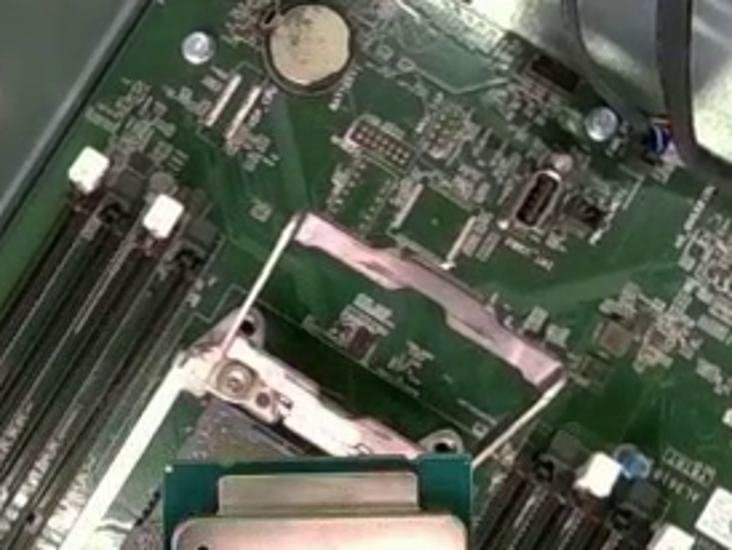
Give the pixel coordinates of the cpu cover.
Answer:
(468, 313)

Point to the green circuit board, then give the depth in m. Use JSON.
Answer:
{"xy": [687, 351], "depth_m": 0.265}

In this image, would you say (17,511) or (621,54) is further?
(621,54)

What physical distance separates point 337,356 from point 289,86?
0.220 feet

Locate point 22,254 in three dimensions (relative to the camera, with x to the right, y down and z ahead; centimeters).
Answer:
(-8.4, -0.5, 25.3)

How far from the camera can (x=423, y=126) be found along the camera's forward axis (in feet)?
0.857

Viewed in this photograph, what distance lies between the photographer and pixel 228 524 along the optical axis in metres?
0.149

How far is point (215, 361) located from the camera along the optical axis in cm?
25.0

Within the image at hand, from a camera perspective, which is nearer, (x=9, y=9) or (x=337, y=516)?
(x=337, y=516)

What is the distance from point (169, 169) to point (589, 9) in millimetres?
117

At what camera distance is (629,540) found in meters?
0.257

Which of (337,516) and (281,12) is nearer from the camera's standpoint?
(337,516)

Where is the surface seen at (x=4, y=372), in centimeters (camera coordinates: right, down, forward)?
(-8.8, 2.4, 25.2)

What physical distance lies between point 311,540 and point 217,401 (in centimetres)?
10.6

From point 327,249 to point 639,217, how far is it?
3.02 inches

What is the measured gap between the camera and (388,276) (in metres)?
0.251

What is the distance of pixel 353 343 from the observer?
259 millimetres

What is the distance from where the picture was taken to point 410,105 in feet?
0.857

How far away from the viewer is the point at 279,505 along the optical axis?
0.156m
